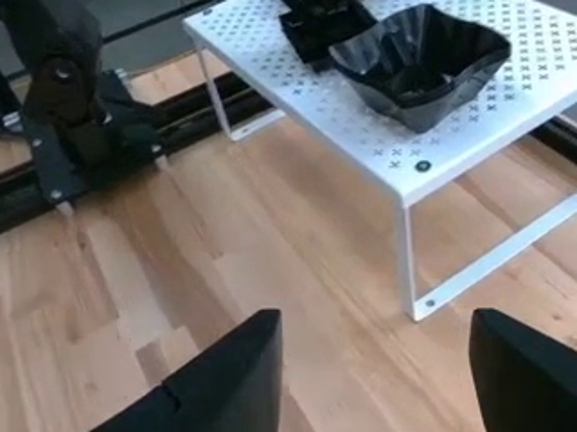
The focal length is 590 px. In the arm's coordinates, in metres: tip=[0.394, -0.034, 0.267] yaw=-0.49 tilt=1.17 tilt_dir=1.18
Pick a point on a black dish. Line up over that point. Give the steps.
Black dish: pixel (423, 60)
Where the gripper would land: below the image
Error right in the image ≈ 0.027 m
Error up in the image ≈ 0.307 m
Image right, in the arm's axes = (cos(yaw), sin(yaw)) = (cos(-0.49), sin(-0.49)) = (0.882, -0.471)
Image up, in the arm's axes = (-sin(yaw), cos(yaw)) = (0.471, 0.882)
Move = error right × image right + error up × image up = 0.027 × (0.882, -0.471) + 0.307 × (0.471, 0.882) = (0.168, 0.258) m
Goal = tip + move = (0.394, -0.034) + (0.168, 0.258) = (0.562, 0.224) m
Length of the move = √(0.168² + 0.258²) = 0.308 m
Lined up to begin with (within 0.02 m)? 0.308 ≥ 0.02, so no
